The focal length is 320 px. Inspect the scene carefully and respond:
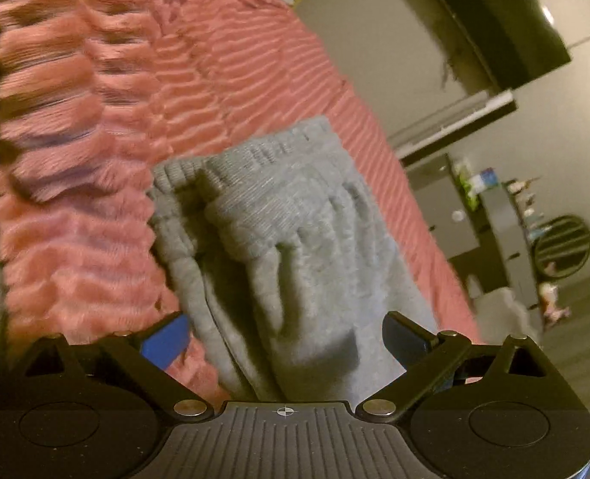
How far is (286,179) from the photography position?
0.15m

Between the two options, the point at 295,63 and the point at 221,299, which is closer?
the point at 221,299

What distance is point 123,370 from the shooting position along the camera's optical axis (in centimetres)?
7.0

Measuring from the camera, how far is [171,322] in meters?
0.11

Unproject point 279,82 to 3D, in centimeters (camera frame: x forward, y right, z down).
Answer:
(30.7, -1.5, -16.4)

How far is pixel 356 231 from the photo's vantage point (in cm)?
21.3

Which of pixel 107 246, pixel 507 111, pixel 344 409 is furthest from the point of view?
pixel 507 111

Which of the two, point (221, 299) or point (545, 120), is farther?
point (545, 120)

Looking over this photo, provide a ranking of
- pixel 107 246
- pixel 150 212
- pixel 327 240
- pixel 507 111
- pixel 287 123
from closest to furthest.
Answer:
pixel 107 246
pixel 150 212
pixel 327 240
pixel 287 123
pixel 507 111

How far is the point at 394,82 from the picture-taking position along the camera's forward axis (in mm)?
1491

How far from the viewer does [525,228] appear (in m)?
1.33

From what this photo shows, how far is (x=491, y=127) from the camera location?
1.37 m

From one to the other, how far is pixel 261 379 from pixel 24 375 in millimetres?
114

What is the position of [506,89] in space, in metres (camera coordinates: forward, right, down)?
(1.228, 1.078, -0.754)

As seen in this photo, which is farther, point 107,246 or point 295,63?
point 295,63

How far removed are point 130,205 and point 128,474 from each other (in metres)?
0.10

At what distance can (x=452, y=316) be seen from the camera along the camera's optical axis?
50.9 centimetres

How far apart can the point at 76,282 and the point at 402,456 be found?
0.11m

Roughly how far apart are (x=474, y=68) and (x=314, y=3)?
923 millimetres

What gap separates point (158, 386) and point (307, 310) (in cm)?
8.7

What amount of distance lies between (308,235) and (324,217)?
0.061 feet

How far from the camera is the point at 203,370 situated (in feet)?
0.46

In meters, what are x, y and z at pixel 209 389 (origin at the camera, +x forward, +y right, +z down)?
(0.139, -0.040, 0.072)
